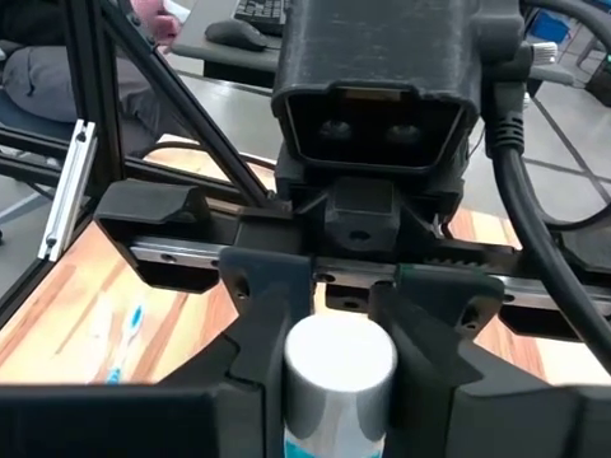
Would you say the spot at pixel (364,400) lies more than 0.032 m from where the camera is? yes
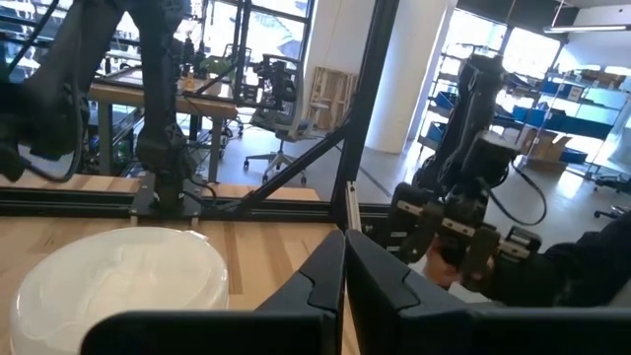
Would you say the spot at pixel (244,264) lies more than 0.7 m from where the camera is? no
